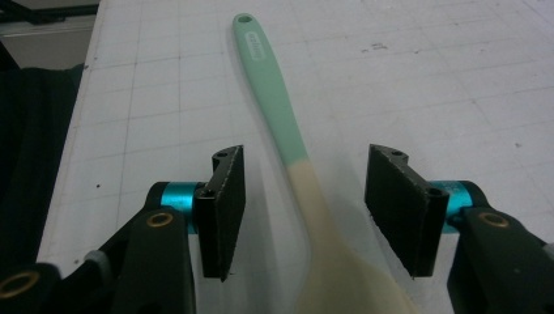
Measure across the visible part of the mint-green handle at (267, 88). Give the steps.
Physical span ≈ 1.5 cm
Edge pixels: (255, 93), (283, 82)
Span in the image = √((283 - 255)² + (93 - 82)²) = 30 px
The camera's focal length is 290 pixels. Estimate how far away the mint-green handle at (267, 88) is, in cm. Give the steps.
Distance from the camera = focal length · physical span / span in the image = 290 · 1.5 / 30 = 14.5 cm
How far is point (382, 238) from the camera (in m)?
0.10
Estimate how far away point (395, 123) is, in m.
0.13
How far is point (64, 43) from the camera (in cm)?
99.9
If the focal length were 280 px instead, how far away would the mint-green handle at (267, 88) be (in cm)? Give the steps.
Distance from the camera = focal length · physical span / span in the image = 280 · 1.5 / 30 = 14.0 cm
